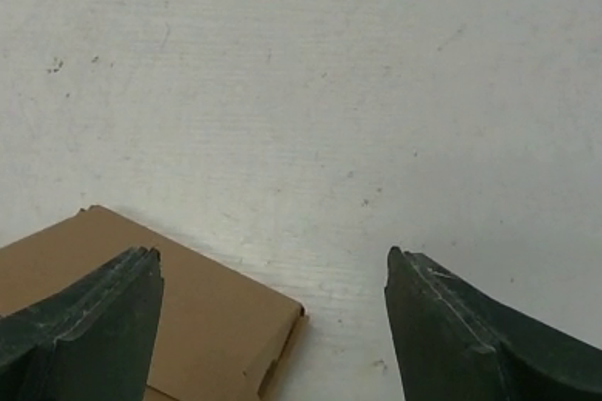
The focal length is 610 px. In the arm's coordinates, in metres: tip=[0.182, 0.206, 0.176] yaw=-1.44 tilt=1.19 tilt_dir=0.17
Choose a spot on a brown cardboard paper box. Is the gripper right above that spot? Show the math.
Brown cardboard paper box: at (227, 329)
Where the gripper would land: (299, 302)
Gap right in the picture ≈ -0.032 m
Gap up in the picture ≈ -0.014 m
Picture right, in the arm's axes = (cos(yaw), sin(yaw)) = (cos(-1.44), sin(-1.44)) = (0.130, -0.991)
Picture up, in the arm's axes = (-sin(yaw), cos(yaw)) = (0.991, 0.130)
Move = gap right × picture right + gap up × picture up = -0.032 × (0.130, -0.991) + (-0.014) × (0.991, 0.130) = (-0.018, 0.030) m
Target = tip + move = (0.182, 0.206) + (-0.018, 0.030) = (0.164, 0.236) m
Length of the move = √((-0.018)² + 0.030²) = 0.035 m
Lined up (within 0.02 m)? 0.035 ≥ 0.02, so no
